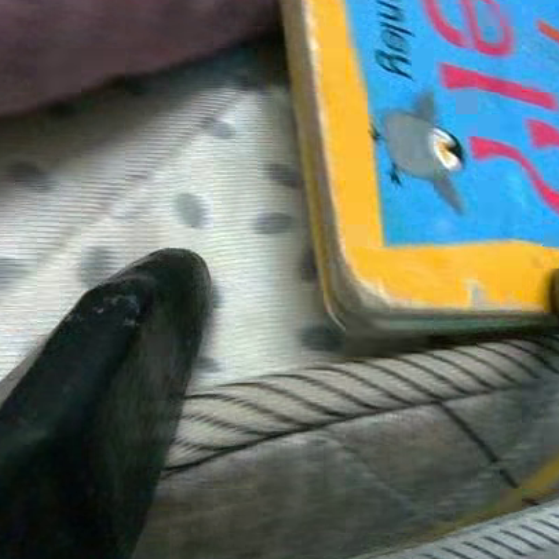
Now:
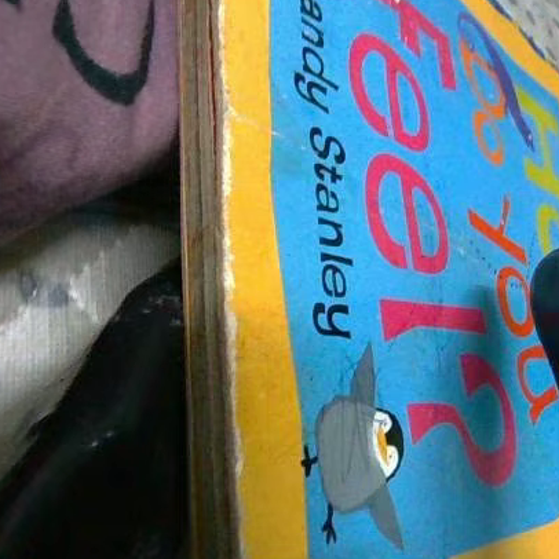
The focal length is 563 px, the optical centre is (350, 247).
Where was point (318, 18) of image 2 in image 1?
out of view
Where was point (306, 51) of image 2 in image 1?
out of view
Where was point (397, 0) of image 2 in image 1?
out of view
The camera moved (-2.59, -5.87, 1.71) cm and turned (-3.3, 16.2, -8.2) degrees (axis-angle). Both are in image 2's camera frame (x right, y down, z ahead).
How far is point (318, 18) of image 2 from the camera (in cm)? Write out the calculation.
Same point in image 1: out of view, so can't triangulate
Depth by eye ~ 9.9 cm
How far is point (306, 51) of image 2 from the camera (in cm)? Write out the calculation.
Same point in image 1: out of view, so can't triangulate
Depth by eye ~ 9.3 cm
